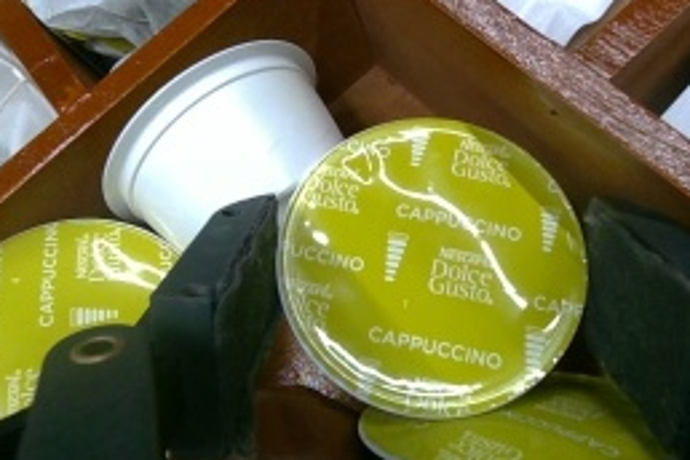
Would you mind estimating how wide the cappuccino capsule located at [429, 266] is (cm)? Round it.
5 cm
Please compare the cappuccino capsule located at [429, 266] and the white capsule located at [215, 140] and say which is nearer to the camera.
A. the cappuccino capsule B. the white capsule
A
